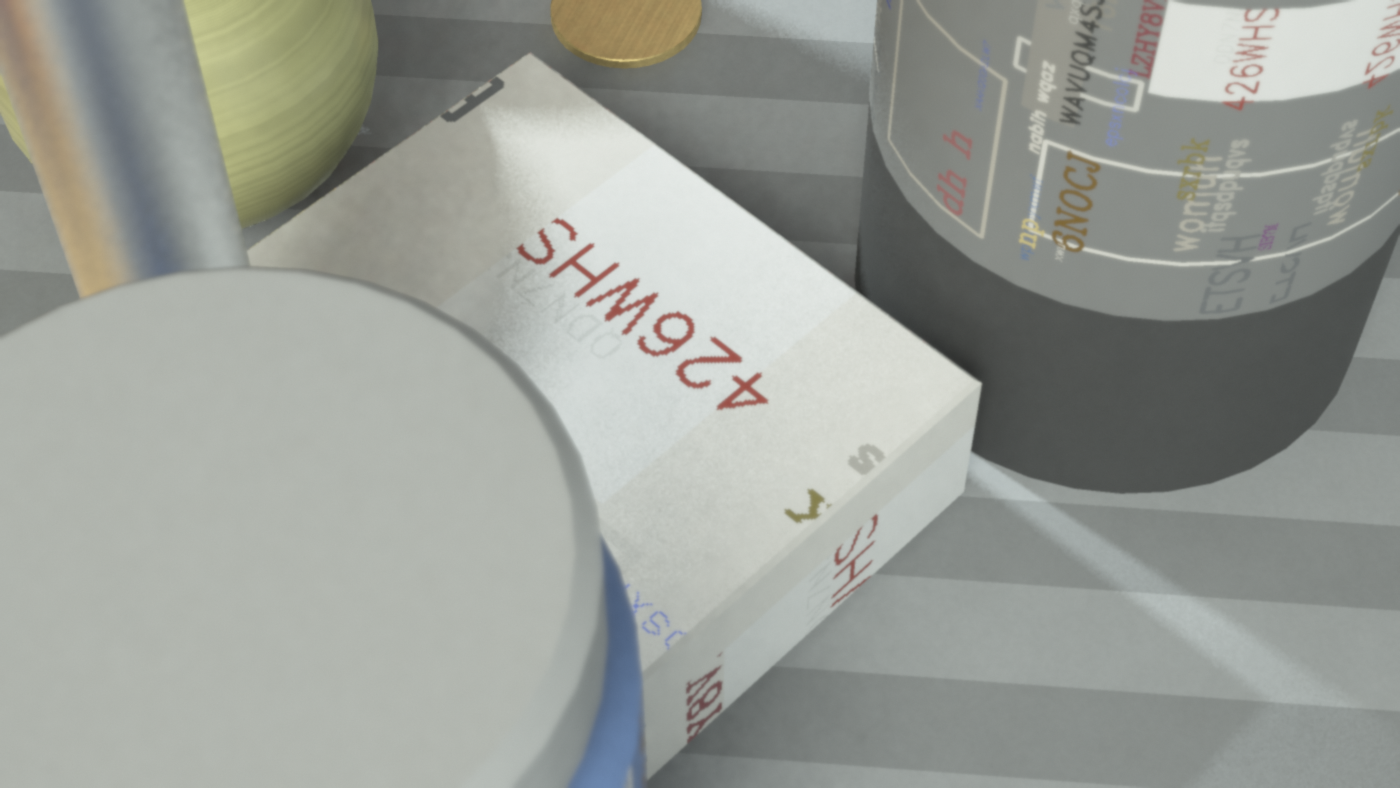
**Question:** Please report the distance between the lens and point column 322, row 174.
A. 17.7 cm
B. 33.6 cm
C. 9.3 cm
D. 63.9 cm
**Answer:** B.

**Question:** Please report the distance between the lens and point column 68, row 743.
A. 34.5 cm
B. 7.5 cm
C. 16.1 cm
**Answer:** C.

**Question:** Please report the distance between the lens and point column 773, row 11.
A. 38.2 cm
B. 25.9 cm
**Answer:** A.

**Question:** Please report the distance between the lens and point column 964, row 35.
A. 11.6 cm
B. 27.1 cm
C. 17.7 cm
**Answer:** B.

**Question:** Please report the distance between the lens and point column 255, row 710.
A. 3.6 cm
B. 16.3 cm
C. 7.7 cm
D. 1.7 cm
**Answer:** B.

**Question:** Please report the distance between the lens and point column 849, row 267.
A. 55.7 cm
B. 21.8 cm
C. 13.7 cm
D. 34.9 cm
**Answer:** D.

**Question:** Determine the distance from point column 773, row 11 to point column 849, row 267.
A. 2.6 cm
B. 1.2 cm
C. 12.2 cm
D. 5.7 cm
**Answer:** D.

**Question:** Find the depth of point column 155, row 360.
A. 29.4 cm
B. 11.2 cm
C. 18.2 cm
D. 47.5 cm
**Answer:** C.

